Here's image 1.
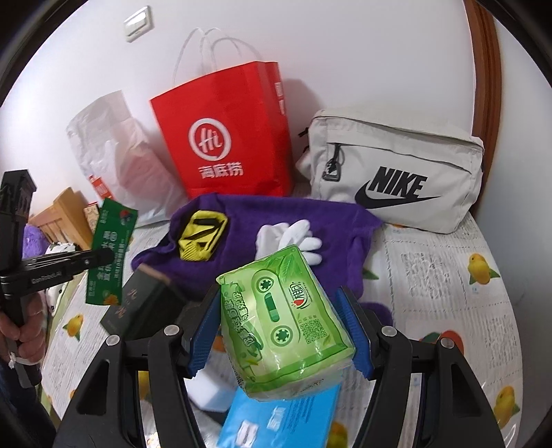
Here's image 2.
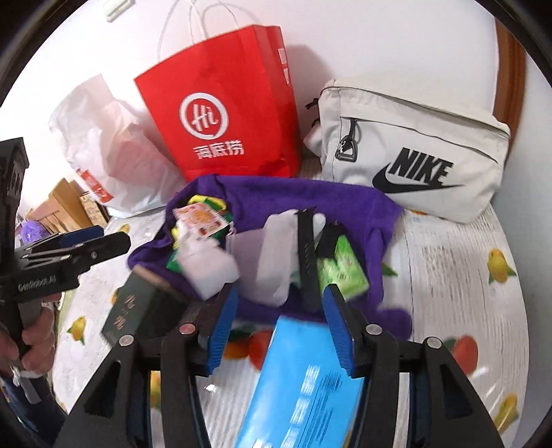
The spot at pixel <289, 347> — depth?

Close to 160 millimetres.

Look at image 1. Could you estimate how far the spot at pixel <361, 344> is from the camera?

That's 74 millimetres.

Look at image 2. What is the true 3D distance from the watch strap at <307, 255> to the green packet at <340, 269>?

It comes to 38 millimetres.

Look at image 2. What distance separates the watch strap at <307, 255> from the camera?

227 millimetres.

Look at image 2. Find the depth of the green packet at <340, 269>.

About 216 millimetres.

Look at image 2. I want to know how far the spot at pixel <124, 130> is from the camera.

Its depth is about 293 millimetres.

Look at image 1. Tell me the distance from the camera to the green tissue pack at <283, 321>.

Estimated at 90 millimetres.

